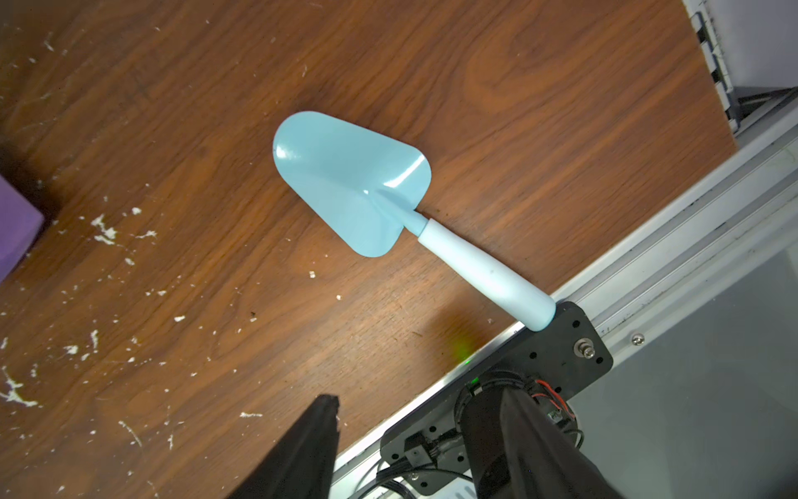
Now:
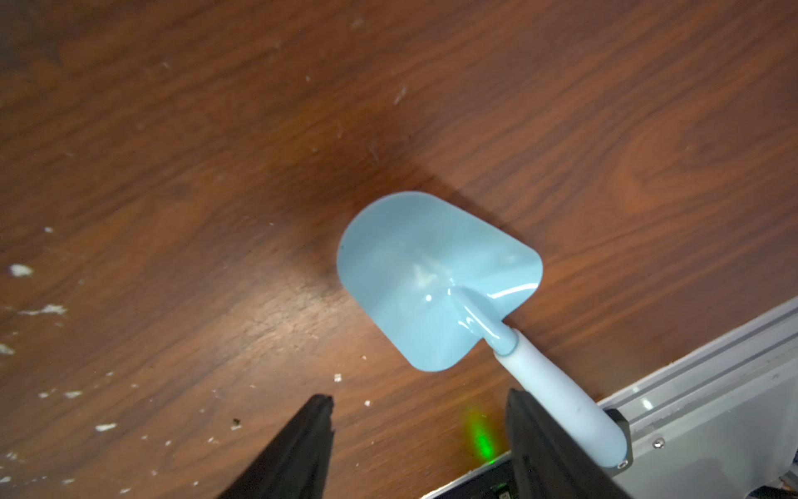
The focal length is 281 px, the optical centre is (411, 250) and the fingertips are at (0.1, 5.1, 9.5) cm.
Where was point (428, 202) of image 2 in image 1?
[320, 119]
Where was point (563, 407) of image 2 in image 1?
[476, 270]
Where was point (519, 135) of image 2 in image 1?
[385, 75]
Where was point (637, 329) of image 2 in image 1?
[554, 212]
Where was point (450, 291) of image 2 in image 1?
[367, 191]
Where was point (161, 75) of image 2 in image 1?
[188, 92]
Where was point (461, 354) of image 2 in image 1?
[393, 241]
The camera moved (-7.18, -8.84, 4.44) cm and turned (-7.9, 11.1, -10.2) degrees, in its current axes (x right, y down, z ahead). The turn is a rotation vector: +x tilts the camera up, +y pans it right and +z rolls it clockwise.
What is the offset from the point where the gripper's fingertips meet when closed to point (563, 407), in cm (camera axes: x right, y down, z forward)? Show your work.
In image 1: (476, 270)
Lens distortion: small
Without the rotation = (476, 270) rotated by (7.9, -11.1, 10.2) degrees = (420, 237)
Parallax in y = 237 − 407 = -170 px
Pixels from centre = 237 − 250 = -13 px
Depth = (focal length × move down − pixels from centre × move ahead) ÷ parallax = (281 × (-8.84) − (-13) × 4.44) ÷ (-170) = (-2484.04 − (-57.72)) ÷ (-170) = -2426.32 ÷ (-170) = 14.3 cm
Right of the camera ≈ 7.8 cm
Down from the camera ≈ 7.5 cm
From the fingertips = (right, down, depth) − fingertips = (7.8, 7.5, 14.3) − (0.1, 5.1, 9.5) = (7.7, 2.4, 4.8) cm
Between the fingers? no
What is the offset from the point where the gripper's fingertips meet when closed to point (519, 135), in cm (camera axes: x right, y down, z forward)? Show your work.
In image 1: (385, 75)
Lens distortion: small
Without the rotation = (385, 75) rotated by (7.9, -11.1, 10.2) degrees = (363, 2)
Parallax in x = 363 − 519 = -156 px
Pixels from centre = 363 − 411 = -48 px
Depth = (focal length × move right − pixels from centre × move ahead) ÷ parallax = (281 × (-7.18) − (-48) × 4.44) ÷ (-156) = (-2017.58 − (-213.12)) ÷ (-156) = -1804.46 ÷ (-156) = 11.6 cm
Right of the camera ≈ 4.5 cm
Down from the camera ≈ -4.5 cm
From the fingertips = (right, down, depth) − fingertips = (4.5, -4.5, 11.6) − (0.1, 5.1, 9.5) = (4.4, -9.6, 2.1) cm
Between the fingers? no
